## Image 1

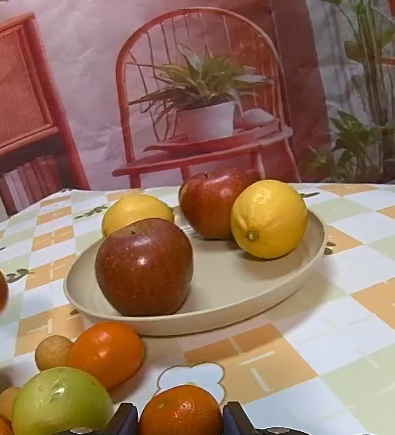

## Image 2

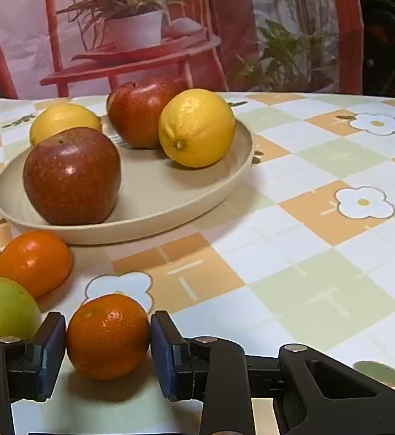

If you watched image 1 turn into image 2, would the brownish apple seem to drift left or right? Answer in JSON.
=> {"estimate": "left"}
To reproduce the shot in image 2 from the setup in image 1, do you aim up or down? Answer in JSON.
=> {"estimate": "down"}
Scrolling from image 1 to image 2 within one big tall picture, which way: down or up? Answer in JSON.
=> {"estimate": "down"}
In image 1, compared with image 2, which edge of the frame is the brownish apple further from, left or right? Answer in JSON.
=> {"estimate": "left"}
